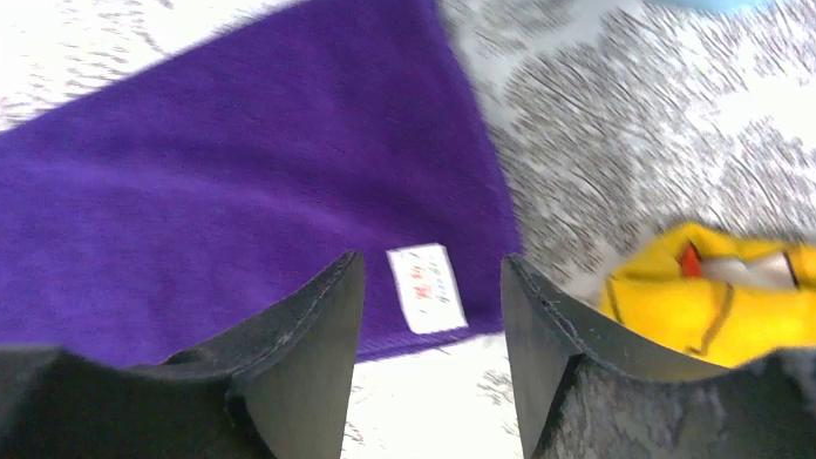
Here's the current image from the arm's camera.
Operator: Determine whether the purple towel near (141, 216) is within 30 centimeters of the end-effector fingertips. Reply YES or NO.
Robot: YES
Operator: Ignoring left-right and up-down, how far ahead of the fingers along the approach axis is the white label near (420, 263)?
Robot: 30 millimeters in the pointing direction.
